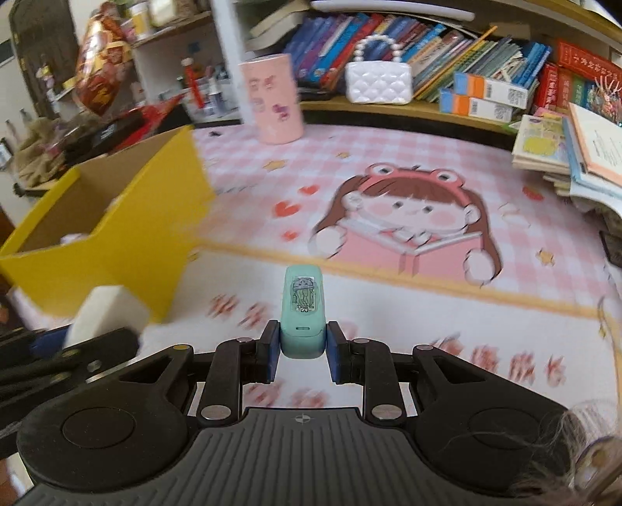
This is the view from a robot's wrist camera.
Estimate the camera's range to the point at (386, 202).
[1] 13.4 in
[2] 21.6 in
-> [1]
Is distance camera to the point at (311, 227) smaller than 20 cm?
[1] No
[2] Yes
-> [1]
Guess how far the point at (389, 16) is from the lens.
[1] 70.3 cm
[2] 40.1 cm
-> [2]
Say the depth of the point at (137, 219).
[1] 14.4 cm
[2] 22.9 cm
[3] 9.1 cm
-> [2]
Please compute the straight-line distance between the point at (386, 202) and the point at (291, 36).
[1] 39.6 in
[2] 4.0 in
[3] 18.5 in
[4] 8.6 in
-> [3]
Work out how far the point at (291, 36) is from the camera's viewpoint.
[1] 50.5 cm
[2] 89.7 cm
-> [1]
